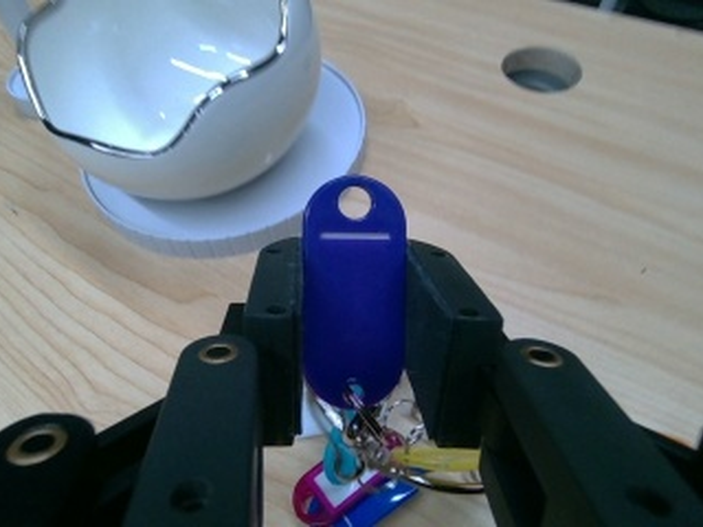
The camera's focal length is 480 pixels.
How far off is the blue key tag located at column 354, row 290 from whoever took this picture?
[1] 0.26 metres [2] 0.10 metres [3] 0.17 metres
[2]
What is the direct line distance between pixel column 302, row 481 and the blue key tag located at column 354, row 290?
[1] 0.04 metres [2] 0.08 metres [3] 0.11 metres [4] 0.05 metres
[3]
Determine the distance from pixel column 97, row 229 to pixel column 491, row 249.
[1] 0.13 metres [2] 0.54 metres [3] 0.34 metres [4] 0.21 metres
[4]
